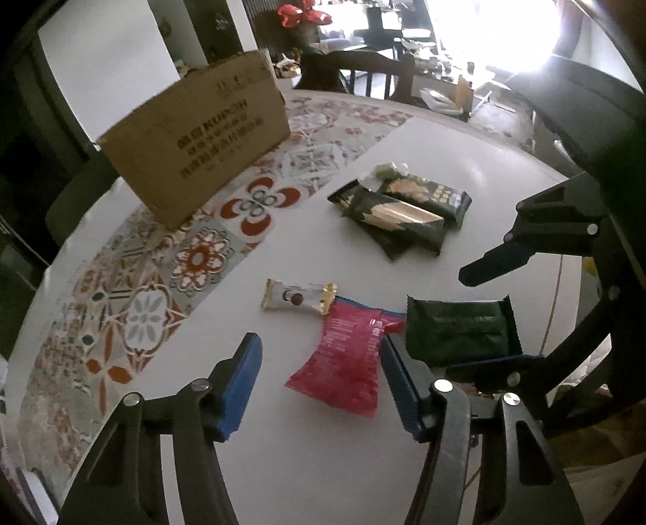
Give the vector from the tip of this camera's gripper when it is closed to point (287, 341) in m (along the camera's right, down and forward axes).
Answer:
(-0.024, 0.014, 0.047)

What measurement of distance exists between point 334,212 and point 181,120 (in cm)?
19.6

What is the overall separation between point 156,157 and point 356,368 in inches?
10.67

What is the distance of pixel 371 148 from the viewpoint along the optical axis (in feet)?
0.933

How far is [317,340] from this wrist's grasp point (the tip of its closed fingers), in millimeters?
45

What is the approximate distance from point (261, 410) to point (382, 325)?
10.3cm

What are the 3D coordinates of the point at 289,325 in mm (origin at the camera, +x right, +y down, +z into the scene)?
(-23, 38, 184)

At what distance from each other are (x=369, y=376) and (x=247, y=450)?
0.340ft

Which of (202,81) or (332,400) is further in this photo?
(202,81)

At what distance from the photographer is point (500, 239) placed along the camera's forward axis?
0.185m

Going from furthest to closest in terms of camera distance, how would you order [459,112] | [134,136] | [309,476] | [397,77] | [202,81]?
[459,112] → [397,77] → [202,81] → [134,136] → [309,476]

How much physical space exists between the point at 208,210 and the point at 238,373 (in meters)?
0.248

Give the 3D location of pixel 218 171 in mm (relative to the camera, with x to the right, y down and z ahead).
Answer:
(-128, -130, 275)

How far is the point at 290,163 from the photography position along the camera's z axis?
29.4 centimetres

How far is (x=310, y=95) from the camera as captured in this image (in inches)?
16.97

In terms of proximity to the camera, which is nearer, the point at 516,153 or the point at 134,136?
the point at 134,136

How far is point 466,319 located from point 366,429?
0.100 metres

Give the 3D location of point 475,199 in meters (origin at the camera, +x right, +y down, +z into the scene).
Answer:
(0.162, -0.079, 0.214)

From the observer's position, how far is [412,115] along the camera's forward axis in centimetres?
32.2

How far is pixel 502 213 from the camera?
0.198 metres

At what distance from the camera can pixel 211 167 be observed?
0.865ft

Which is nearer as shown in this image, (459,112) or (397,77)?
(397,77)

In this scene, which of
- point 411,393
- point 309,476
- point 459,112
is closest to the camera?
point 411,393

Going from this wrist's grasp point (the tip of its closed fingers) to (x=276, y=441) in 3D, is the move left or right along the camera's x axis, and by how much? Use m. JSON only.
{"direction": "left", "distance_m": 0.030}

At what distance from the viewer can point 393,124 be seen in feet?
1.028

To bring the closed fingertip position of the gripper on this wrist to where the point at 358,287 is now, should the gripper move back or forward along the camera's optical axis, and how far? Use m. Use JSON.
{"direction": "forward", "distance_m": 0.059}

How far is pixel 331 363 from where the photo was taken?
0.140 metres
